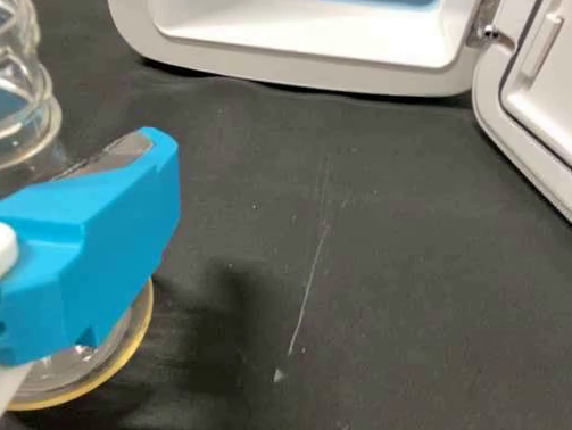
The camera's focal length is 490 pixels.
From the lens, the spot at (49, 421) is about 19.3 cm away.
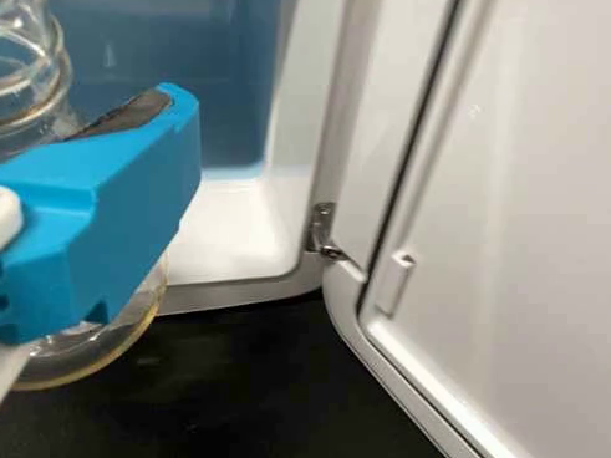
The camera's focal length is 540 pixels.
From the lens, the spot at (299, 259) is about 29.4 cm away.
